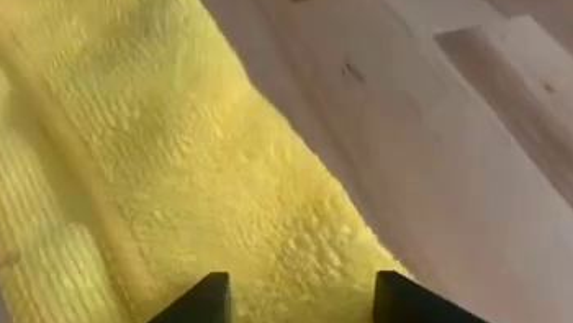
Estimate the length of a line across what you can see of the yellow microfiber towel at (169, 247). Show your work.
Actual size ≈ 8.1 cm
Edge pixels: (11, 314), (335, 179)
Size in pixels = √((335 − 11)² + (314 − 179)²) = 351 px
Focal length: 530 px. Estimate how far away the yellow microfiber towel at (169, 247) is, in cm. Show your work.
Depth = focal length × actual size ÷ size in pixels = 530 × 8.1 ÷ 351 = 12.2 cm
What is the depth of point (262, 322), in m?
0.11
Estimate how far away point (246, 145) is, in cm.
13.9
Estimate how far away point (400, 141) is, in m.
0.18
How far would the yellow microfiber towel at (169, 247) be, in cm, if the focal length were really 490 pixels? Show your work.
Depth = focal length × actual size ÷ size in pixels = 490 × 8.1 ÷ 351 = 11.3 cm
